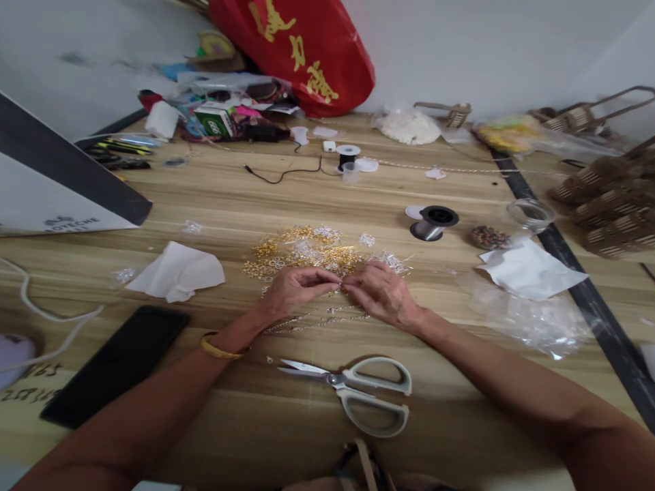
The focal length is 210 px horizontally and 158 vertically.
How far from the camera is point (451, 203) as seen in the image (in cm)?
48.2

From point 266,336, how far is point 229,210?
33.6 cm

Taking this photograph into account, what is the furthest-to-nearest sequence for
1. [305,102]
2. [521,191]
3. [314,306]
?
1. [305,102]
2. [521,191]
3. [314,306]

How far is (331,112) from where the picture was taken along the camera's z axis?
0.739 metres

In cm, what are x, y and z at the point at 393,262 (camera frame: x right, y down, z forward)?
(12.2, 4.1, 37.9)

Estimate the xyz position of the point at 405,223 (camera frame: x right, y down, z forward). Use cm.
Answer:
(16.8, -6.3, 44.5)

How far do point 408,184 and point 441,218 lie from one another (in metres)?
0.212

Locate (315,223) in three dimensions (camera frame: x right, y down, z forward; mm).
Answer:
(-24, -60, 440)

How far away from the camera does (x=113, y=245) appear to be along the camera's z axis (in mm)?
411

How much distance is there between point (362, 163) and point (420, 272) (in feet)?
1.353

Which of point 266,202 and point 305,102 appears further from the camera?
point 305,102

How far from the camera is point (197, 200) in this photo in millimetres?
483

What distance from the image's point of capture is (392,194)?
505mm

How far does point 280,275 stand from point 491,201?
1.754 ft

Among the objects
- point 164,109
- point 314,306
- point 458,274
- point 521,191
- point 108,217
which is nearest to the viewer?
point 314,306

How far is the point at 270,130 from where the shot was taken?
0.601 metres

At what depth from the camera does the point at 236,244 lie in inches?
15.98

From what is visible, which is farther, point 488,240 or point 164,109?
point 164,109

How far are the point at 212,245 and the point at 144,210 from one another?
7.55 inches

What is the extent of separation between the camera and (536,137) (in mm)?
582

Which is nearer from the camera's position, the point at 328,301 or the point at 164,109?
the point at 328,301

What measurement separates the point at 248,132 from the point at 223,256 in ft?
1.601

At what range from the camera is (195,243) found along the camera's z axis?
0.412 metres
